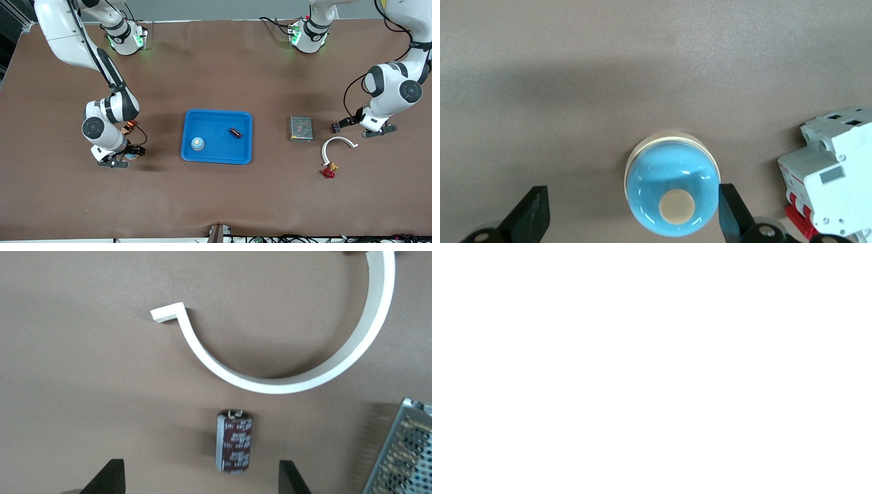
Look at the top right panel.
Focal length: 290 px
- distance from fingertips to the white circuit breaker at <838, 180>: 11.9 cm
